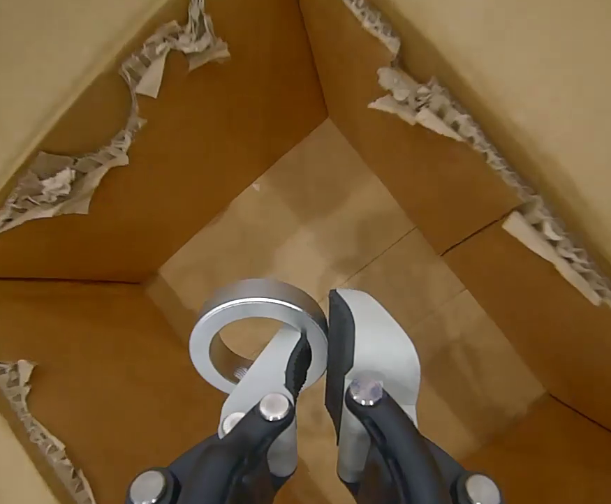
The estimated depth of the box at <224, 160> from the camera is 0.25m.
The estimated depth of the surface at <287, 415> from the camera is 0.08m.
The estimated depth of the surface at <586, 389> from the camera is 0.17m.
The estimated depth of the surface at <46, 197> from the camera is 0.17m.
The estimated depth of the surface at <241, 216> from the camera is 0.30m.
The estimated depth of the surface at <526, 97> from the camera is 0.11m.
